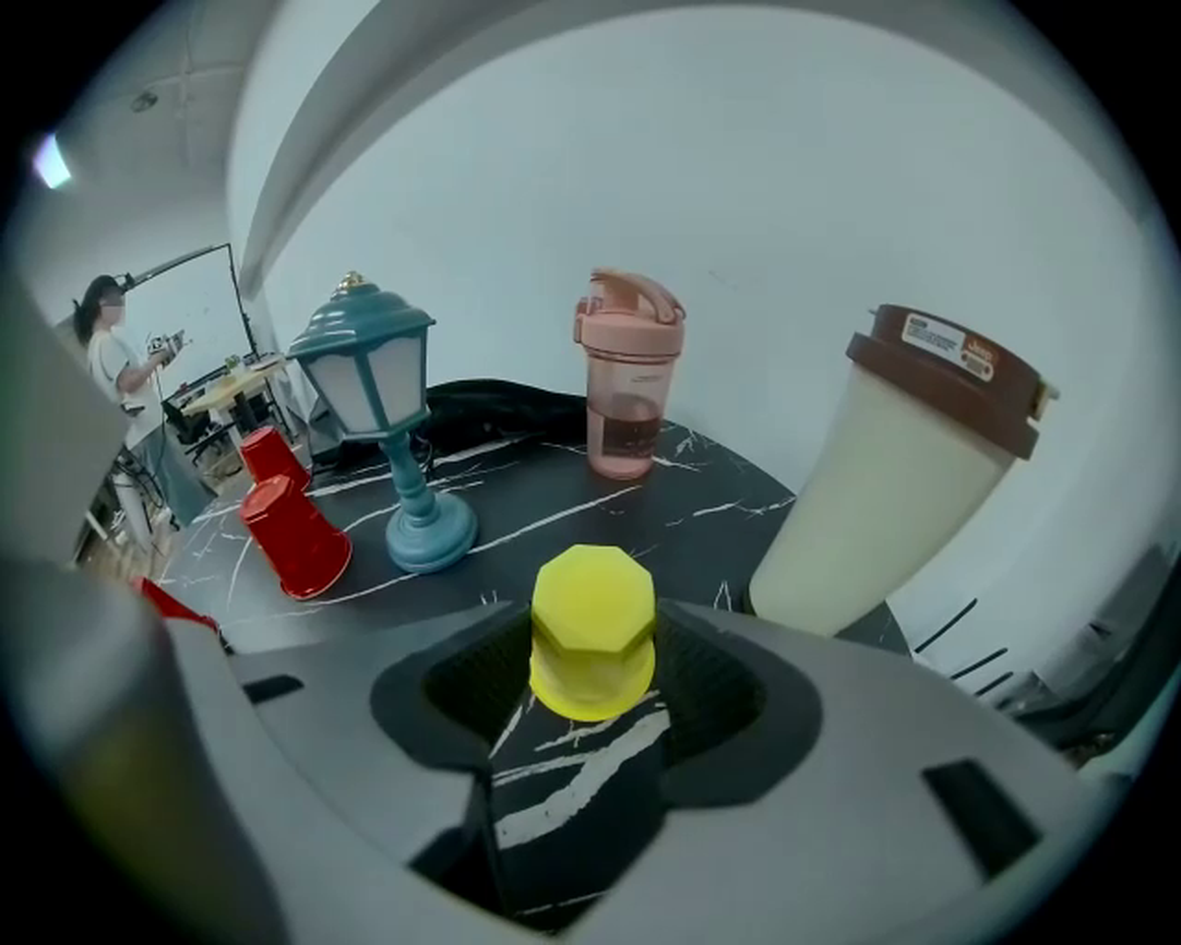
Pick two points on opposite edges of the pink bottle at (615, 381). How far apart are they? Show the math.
Real size ≈ 18.2 cm
Edges: (594, 467), (641, 277)
Size in the image = √((641 - 594)² + (467 - 277)²) = 196 px
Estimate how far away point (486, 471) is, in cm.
28.5
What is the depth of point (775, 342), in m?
0.285
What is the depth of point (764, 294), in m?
0.263
